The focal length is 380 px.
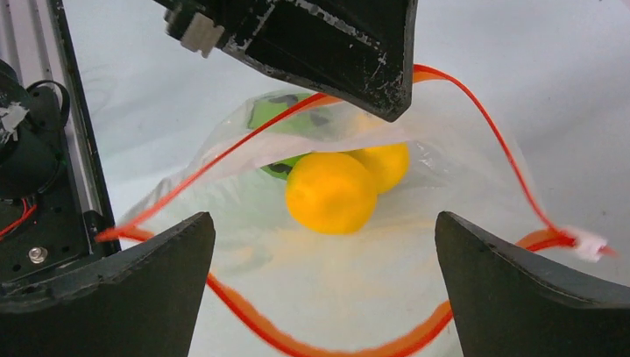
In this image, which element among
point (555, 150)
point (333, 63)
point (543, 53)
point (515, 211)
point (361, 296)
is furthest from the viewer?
point (543, 53)

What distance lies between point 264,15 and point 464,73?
0.405 m

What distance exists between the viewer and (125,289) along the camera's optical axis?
86 millimetres

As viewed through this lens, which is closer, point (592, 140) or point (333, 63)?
point (333, 63)

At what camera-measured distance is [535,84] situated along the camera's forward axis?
0.446 m

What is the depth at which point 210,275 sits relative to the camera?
0.343 m

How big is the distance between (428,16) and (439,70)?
0.092m

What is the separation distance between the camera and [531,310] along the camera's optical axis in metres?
0.080

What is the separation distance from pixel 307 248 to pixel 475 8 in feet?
1.295

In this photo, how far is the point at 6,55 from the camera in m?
0.433

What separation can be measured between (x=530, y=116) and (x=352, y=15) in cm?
38.9

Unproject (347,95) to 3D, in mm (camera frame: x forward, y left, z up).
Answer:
(141, -12, 31)

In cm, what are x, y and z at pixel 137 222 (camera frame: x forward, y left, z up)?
(36.2, 16.9, -4.2)

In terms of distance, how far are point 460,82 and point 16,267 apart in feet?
1.595

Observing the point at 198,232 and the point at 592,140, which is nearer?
the point at 198,232

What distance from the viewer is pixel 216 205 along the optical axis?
0.371 m

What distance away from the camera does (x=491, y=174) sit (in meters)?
0.393

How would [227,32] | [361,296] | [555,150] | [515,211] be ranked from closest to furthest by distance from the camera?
[227,32] < [361,296] < [515,211] < [555,150]

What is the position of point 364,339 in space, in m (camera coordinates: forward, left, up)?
(0.324, -0.042, -0.139)

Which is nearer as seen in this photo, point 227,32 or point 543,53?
point 227,32

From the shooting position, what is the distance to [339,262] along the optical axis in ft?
1.148

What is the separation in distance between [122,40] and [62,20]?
0.086m

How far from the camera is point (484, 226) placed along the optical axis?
368 millimetres
